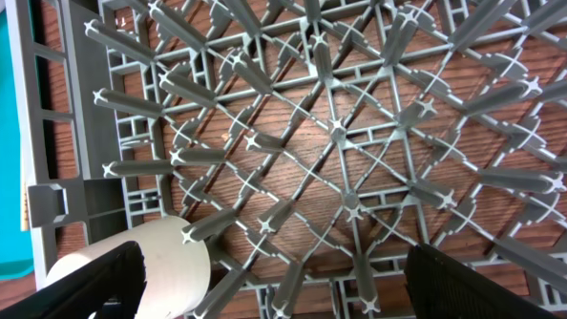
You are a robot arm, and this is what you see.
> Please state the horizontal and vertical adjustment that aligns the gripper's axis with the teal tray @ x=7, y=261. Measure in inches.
11.7 to the left; 7.3 down
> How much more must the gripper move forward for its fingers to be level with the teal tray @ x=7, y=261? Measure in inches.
7.1
